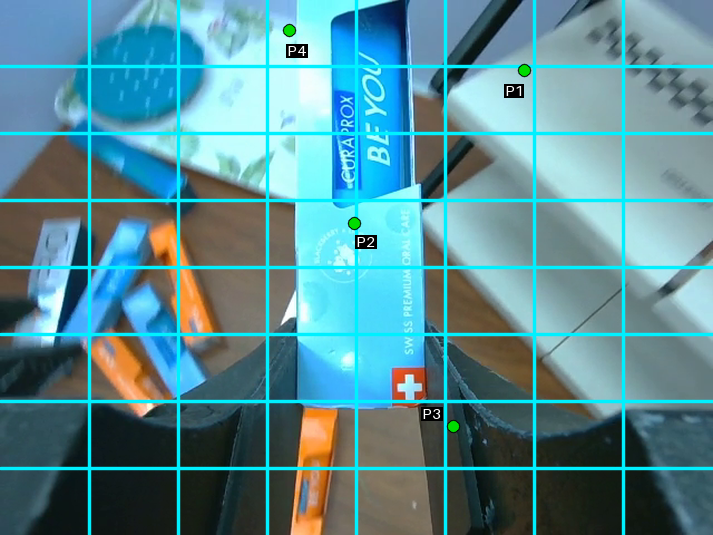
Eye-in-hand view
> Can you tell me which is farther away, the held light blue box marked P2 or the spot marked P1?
The spot marked P1.
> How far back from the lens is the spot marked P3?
About 7.7 centimetres.
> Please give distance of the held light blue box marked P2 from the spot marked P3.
About 6.6 centimetres.
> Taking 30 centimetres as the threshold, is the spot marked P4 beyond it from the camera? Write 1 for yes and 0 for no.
1
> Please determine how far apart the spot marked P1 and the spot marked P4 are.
About 48.1 centimetres.
